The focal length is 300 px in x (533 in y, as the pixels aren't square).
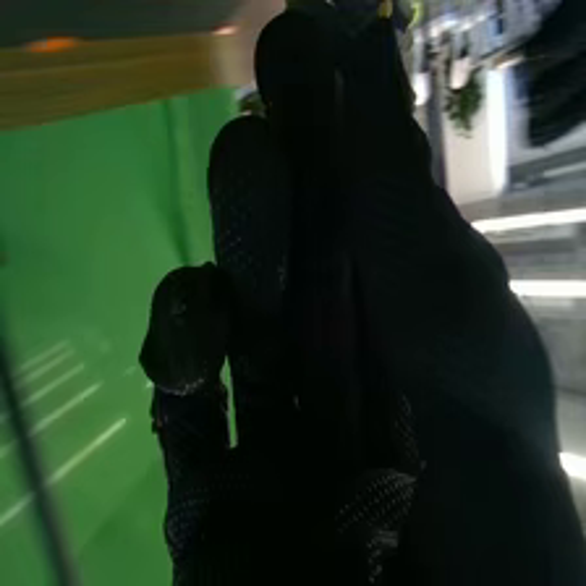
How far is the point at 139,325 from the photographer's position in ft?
3.775

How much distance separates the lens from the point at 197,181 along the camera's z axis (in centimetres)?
133.1
